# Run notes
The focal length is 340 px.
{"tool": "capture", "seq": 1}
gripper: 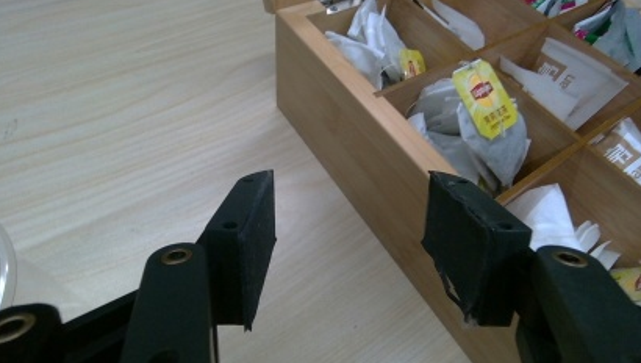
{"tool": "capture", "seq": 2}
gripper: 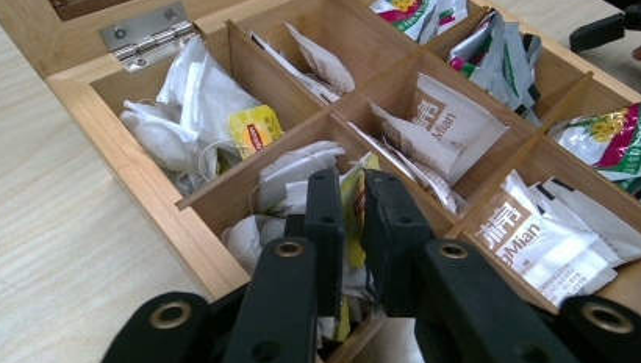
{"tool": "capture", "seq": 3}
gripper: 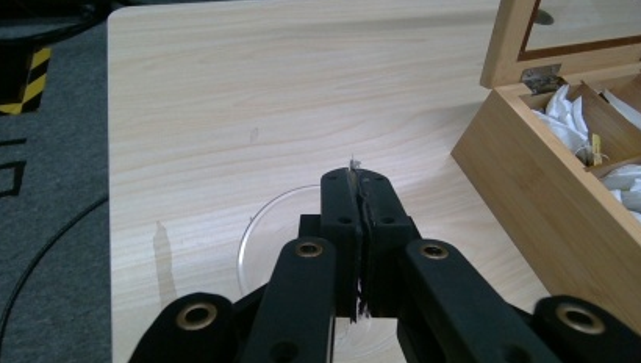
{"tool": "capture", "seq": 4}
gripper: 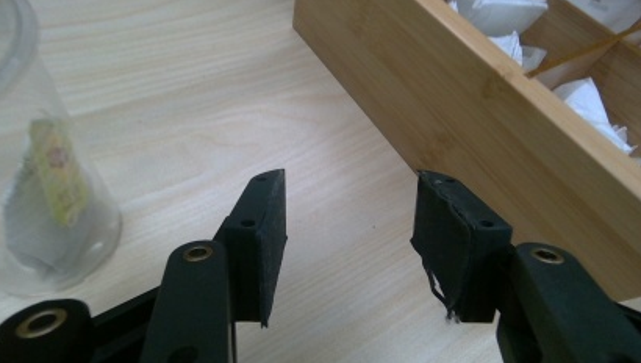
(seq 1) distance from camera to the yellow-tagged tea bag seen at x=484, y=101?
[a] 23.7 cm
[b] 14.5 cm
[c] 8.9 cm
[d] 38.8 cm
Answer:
b
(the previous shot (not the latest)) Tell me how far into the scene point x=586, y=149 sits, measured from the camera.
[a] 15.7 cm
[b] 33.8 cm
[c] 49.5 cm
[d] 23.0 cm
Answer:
d
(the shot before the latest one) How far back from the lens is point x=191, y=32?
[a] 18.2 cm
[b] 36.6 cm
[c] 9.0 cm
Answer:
b
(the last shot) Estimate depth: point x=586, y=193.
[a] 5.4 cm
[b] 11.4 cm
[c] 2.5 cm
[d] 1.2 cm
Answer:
b
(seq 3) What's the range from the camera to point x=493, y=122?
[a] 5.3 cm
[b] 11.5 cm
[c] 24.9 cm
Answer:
c
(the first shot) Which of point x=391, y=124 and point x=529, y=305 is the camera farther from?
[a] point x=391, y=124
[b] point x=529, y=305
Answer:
a
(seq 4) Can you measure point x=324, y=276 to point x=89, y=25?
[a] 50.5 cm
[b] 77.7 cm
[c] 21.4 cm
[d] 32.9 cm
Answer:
c
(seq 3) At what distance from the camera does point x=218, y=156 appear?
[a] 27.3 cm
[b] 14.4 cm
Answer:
a
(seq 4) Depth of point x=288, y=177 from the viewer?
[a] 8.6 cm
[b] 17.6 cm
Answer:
b
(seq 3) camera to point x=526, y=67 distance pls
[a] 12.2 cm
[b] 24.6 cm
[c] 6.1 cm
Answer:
b
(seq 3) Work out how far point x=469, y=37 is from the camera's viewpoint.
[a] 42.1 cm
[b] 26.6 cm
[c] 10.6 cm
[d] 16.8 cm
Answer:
a
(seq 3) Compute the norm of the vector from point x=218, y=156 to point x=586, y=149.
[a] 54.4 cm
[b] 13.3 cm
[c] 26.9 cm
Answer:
c
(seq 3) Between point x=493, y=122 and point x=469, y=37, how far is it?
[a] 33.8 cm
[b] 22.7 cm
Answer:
b
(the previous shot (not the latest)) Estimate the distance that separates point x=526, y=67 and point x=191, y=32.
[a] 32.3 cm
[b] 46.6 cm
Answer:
a
